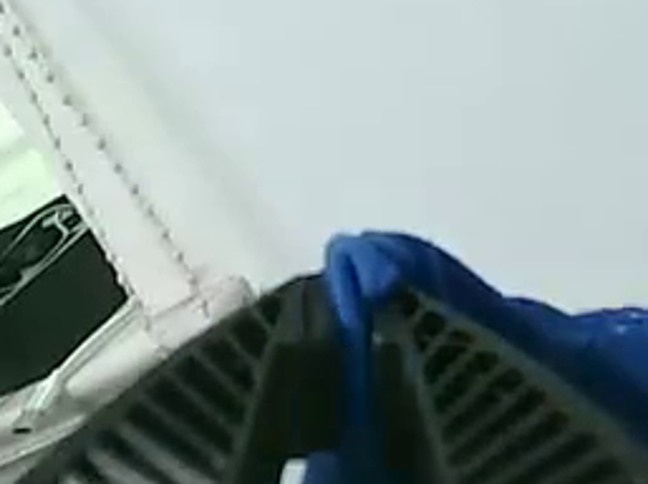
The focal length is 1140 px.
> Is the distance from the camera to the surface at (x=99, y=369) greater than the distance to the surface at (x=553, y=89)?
yes
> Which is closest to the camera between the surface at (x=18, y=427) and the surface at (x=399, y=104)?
the surface at (x=399, y=104)
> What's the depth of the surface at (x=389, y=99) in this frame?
0.541 m
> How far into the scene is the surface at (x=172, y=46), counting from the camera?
0.566 m
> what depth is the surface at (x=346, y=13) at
0.522 m
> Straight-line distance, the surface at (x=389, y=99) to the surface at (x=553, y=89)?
0.080 m
